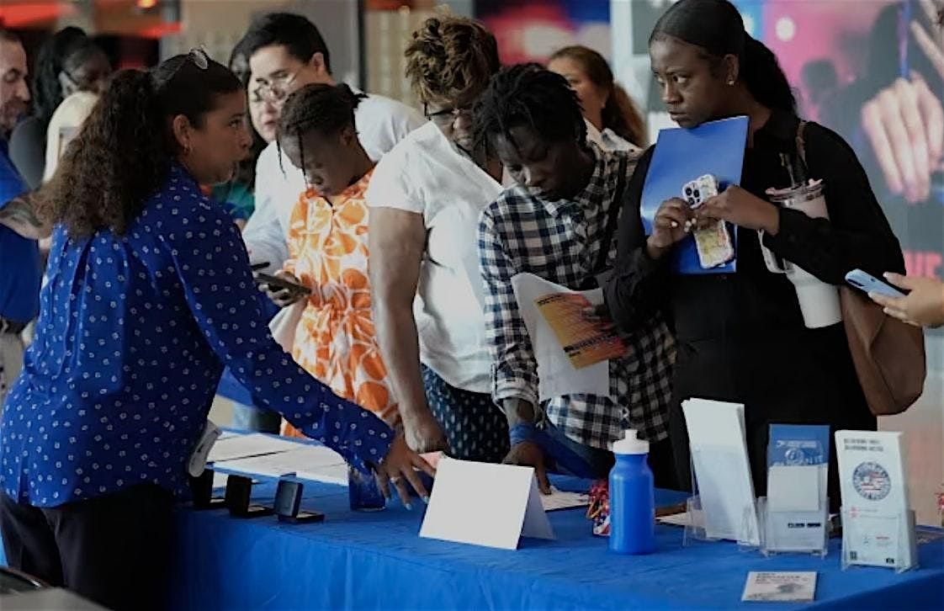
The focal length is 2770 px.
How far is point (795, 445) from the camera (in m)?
3.663
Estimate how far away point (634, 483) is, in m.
3.746
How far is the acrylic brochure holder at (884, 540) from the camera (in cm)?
350.7
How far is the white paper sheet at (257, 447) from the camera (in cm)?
580.8
